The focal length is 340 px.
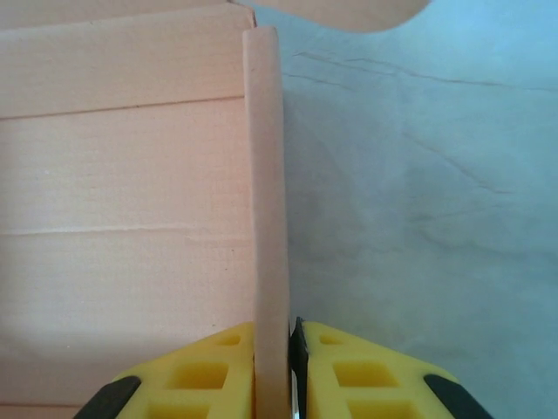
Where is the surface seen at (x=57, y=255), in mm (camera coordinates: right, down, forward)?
(-75, 15, 116)

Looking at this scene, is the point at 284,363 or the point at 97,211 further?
the point at 97,211

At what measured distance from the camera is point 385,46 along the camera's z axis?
92 millimetres

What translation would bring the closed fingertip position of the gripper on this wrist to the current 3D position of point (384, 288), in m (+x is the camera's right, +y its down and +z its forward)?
(0.028, -0.014, 0.001)

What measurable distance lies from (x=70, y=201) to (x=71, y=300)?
0.111 ft

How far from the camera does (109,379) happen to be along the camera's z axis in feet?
0.38

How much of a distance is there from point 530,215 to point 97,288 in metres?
0.13

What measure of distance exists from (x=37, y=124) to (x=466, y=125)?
0.13 m

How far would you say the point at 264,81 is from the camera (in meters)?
0.06

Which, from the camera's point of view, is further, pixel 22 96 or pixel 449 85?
pixel 22 96

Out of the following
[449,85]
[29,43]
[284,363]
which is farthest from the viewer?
[29,43]

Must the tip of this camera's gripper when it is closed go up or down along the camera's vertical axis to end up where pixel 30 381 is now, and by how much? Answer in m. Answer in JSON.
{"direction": "down", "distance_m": 0.025}

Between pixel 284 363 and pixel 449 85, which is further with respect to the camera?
pixel 449 85

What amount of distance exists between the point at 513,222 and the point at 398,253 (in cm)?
2.8

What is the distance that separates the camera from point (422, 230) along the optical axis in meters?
0.09

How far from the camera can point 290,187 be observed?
10.5cm

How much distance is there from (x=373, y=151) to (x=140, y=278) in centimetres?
8.2

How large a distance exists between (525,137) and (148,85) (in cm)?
10.4

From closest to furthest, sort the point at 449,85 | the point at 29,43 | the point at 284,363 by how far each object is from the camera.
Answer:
the point at 284,363 → the point at 449,85 → the point at 29,43

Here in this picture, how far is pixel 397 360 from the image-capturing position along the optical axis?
67 mm

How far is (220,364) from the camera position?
0.225 ft

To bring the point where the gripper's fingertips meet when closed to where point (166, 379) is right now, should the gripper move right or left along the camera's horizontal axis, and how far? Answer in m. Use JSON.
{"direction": "left", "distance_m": 0.022}

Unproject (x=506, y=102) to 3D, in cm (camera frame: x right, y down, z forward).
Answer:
(5.5, -2.6, 8.1)

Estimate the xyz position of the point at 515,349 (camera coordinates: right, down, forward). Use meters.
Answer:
(0.058, 0.033, 0.082)

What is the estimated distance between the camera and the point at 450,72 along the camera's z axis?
86mm

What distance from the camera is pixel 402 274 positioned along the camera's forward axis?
0.09 meters

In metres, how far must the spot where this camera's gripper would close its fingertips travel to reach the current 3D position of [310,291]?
0.02
